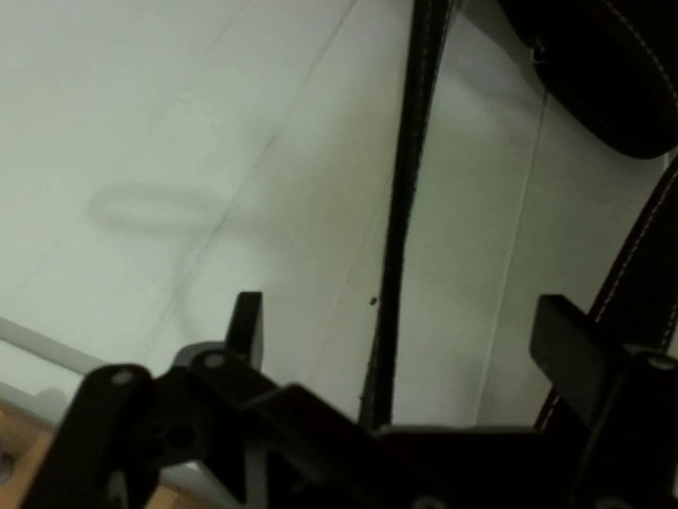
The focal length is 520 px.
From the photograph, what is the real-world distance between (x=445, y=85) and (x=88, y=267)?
0.917ft

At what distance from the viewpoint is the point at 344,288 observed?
28.6cm

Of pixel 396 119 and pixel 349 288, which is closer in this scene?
pixel 349 288

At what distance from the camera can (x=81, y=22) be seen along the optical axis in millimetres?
398

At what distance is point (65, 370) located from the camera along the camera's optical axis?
0.229 meters

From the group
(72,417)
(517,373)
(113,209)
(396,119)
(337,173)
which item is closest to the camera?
(72,417)

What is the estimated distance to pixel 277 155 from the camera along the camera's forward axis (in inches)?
13.20

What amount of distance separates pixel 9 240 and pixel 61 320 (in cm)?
6.6

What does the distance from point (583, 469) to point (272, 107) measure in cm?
32.3

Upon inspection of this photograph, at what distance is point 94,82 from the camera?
0.361 meters

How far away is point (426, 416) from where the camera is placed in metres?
0.260

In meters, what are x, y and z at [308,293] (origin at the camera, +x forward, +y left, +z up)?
(0.281, 0.017, -0.021)

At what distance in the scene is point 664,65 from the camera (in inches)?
11.10

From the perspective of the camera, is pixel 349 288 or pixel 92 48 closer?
pixel 349 288

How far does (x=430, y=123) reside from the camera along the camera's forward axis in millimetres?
369

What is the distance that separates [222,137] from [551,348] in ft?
0.834

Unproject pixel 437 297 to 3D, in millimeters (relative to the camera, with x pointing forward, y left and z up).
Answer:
(295, -55, -24)

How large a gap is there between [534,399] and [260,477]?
20.6 cm

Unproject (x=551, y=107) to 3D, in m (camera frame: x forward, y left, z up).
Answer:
(0.387, -0.152, 0.106)

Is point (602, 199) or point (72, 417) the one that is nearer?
point (72, 417)

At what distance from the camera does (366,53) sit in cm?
40.4

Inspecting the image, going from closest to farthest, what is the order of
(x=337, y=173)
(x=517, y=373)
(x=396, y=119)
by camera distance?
(x=517, y=373) < (x=337, y=173) < (x=396, y=119)

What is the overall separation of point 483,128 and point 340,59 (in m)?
0.119
